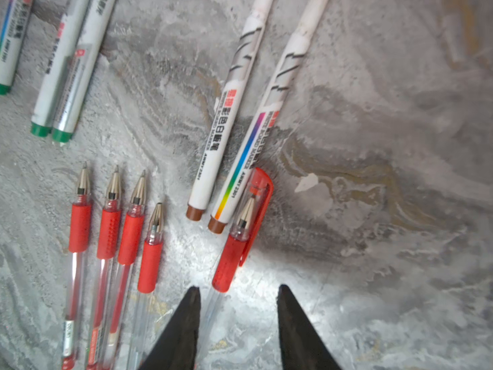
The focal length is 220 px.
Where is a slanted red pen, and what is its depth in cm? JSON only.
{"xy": [256, 196], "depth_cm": 11.4}
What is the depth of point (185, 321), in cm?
7.1
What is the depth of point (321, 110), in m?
0.110
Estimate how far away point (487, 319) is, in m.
0.101
